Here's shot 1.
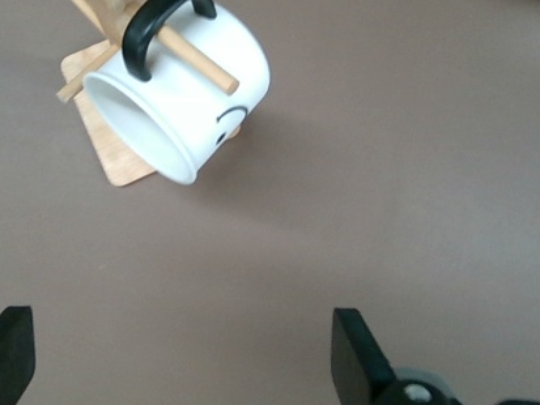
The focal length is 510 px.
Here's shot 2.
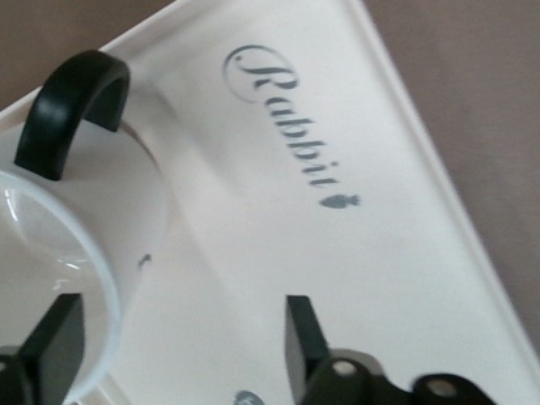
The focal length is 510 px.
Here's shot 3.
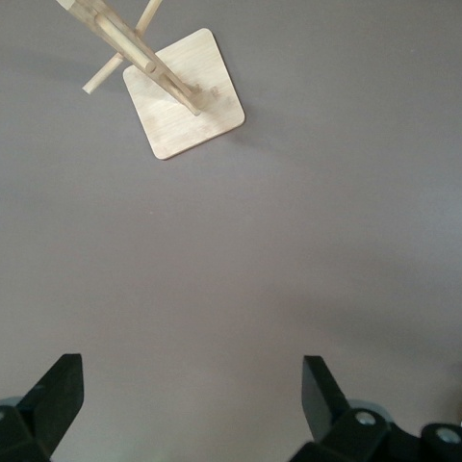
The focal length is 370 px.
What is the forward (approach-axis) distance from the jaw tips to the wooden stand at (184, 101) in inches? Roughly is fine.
14 inches

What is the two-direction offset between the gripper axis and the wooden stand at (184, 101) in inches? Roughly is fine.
left 1 inch, then up 8 inches

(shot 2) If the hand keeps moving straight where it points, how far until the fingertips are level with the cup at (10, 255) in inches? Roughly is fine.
3 inches

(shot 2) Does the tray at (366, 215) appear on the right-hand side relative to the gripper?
yes

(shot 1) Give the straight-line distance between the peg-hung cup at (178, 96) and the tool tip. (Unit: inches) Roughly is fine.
6 inches

